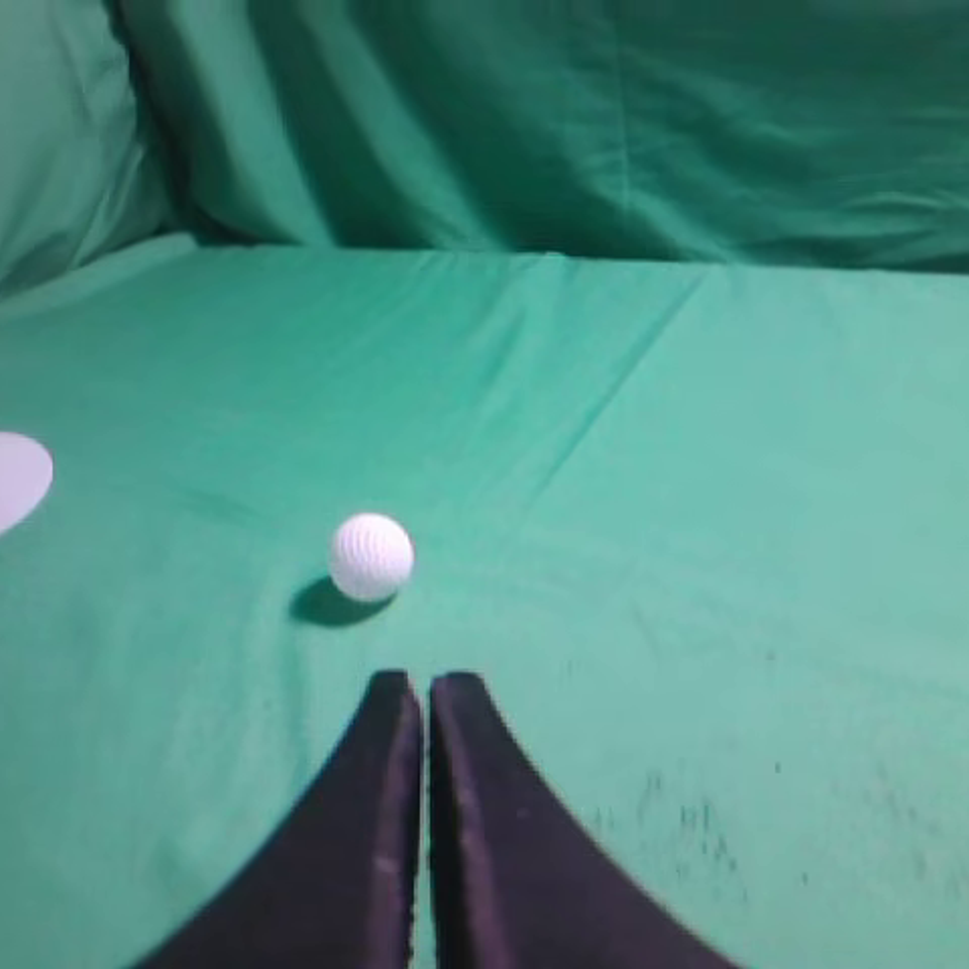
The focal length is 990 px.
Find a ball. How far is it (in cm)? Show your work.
Location: (372, 554)
Edges: (371, 513), (371, 602)
Span in the image = 602 - 513 = 89 px
Actual span ~ 4.1 cm
Depth = focal length * actual span / span in the image = 990 * 4.1 / 89 = 45.6 cm
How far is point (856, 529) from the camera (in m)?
0.450
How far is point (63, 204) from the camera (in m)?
0.905
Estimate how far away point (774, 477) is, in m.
0.492
